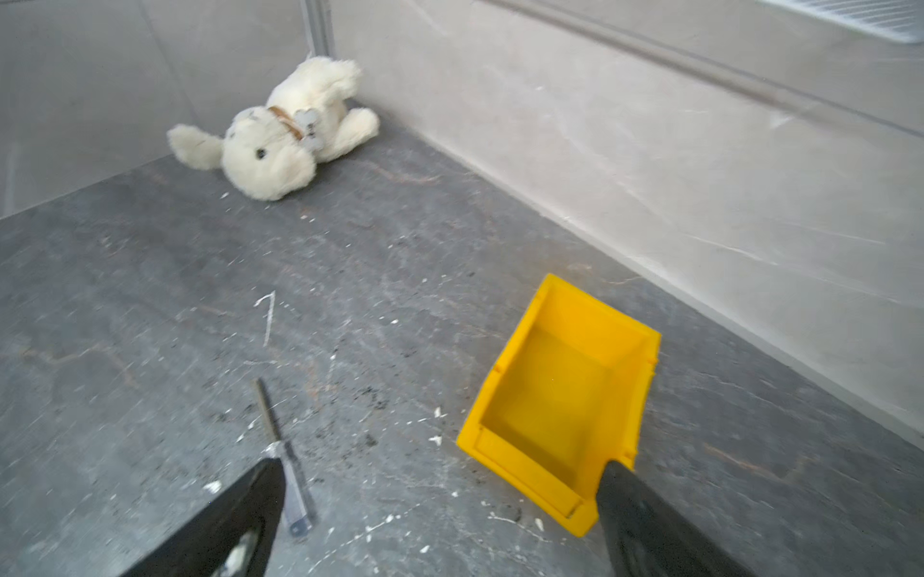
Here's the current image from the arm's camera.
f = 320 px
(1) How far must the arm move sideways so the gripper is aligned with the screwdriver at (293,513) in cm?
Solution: left 14
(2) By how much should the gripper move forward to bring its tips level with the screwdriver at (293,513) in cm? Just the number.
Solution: 10
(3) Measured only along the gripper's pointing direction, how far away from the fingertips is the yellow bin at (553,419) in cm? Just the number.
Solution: 18
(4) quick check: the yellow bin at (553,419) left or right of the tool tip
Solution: right
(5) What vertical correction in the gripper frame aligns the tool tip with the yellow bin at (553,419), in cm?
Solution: down 18
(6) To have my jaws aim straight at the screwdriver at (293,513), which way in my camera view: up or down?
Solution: down
